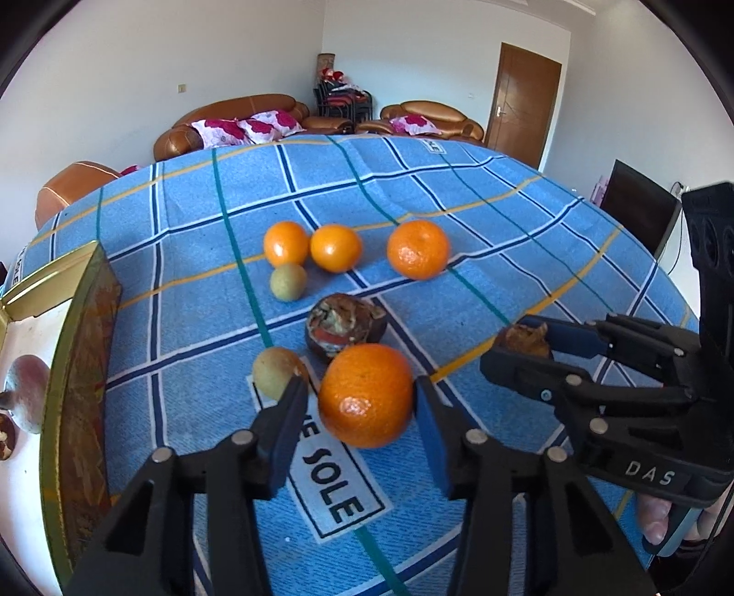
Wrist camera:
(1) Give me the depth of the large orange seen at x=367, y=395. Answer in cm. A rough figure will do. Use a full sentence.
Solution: Measured from the camera, the large orange seen at x=367, y=395 is 10 cm away.
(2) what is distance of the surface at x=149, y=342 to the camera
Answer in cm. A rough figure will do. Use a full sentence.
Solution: The range from the camera to the surface at x=149, y=342 is 15 cm.
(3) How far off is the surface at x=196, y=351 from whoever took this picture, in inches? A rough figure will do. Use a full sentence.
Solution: The camera is separated from the surface at x=196, y=351 by 6 in.
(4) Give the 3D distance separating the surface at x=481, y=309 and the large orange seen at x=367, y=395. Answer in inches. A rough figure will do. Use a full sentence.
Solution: Measured point to point, the surface at x=481, y=309 and the large orange seen at x=367, y=395 are 5 in apart.
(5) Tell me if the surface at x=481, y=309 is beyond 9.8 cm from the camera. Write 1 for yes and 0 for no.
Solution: 1
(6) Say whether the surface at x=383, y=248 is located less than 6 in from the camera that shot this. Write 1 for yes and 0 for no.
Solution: 0
